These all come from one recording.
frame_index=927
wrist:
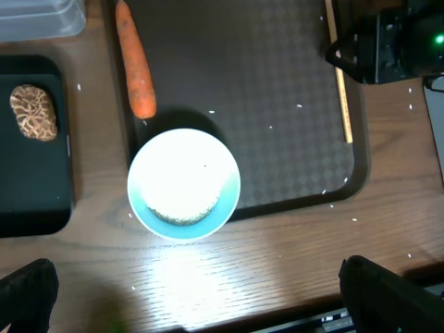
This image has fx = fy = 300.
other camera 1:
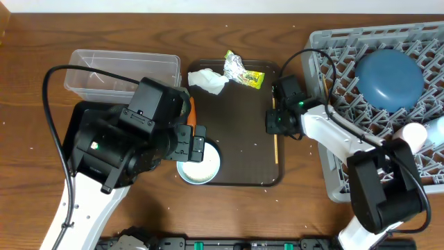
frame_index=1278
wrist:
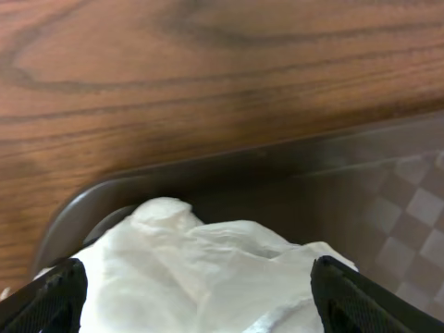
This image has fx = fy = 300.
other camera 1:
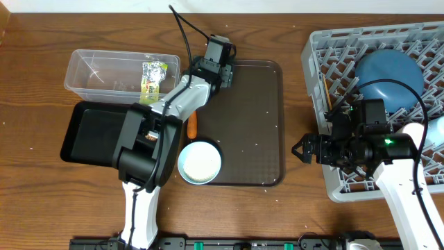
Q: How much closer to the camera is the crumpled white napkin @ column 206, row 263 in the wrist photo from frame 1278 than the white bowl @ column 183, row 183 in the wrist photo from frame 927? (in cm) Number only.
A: 22.5
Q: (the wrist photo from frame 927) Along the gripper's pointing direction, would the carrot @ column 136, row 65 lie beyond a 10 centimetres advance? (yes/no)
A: yes
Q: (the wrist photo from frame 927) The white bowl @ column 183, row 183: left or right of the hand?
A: left
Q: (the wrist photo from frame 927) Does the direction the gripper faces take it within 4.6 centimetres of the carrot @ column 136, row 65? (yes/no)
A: no
